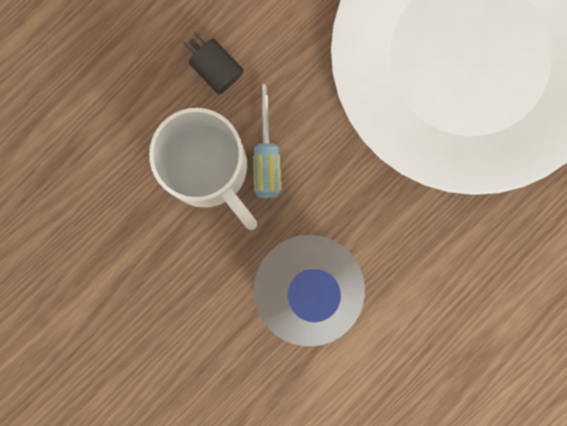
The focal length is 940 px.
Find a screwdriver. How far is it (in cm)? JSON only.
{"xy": [266, 157], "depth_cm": 81.1}
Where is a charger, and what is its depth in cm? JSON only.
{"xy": [214, 64], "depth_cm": 81.2}
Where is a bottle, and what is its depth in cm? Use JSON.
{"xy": [309, 290], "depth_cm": 52.6}
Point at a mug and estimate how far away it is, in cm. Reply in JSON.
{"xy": [201, 161], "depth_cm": 82.9}
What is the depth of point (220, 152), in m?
0.830
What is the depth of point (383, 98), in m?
0.827
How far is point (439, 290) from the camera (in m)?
0.826
